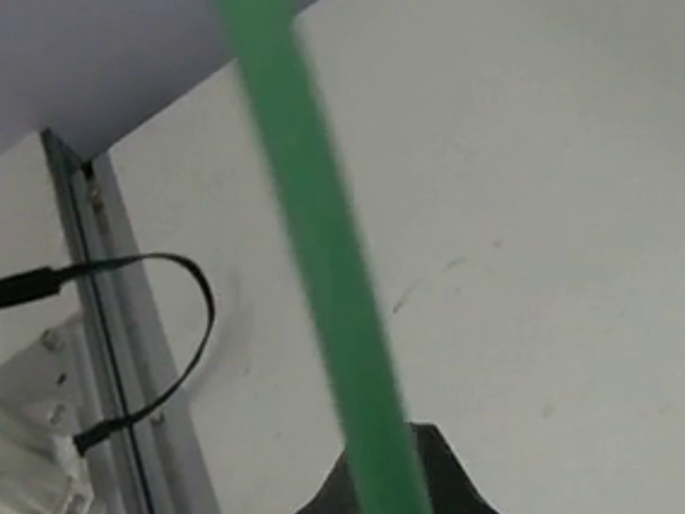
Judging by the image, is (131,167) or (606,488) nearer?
(606,488)

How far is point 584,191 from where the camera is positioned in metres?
0.43

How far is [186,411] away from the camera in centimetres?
46.8

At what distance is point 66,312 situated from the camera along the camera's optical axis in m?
0.53

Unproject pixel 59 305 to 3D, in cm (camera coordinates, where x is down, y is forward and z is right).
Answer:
(2.7, 53.7, -15.7)

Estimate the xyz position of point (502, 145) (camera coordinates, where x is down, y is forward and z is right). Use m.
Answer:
(-0.055, 0.470, 0.080)

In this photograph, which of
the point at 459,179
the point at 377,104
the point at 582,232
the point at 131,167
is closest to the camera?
the point at 582,232

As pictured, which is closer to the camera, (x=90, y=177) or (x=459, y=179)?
(x=459, y=179)

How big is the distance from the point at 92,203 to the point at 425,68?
234mm

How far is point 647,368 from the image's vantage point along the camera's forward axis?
363 mm

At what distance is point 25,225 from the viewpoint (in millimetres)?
617

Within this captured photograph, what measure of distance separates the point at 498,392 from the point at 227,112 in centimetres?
28.9

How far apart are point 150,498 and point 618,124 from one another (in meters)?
0.28

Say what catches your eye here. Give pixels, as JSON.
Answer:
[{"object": "green cable", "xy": [283, 170]}]

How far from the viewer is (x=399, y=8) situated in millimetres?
578

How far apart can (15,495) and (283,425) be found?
4.73 inches

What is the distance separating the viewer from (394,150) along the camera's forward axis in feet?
1.66

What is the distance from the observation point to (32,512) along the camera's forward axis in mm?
427
